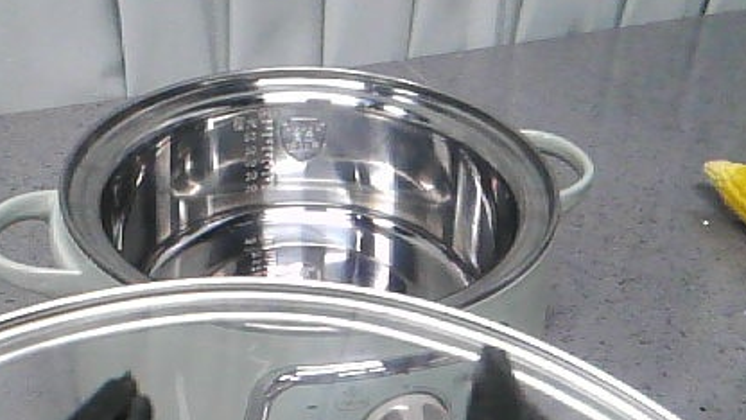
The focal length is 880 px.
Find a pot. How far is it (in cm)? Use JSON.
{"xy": [332, 175], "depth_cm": 52.9}
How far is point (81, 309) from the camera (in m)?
0.191
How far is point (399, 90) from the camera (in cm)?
50.5
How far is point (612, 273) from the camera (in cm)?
59.0
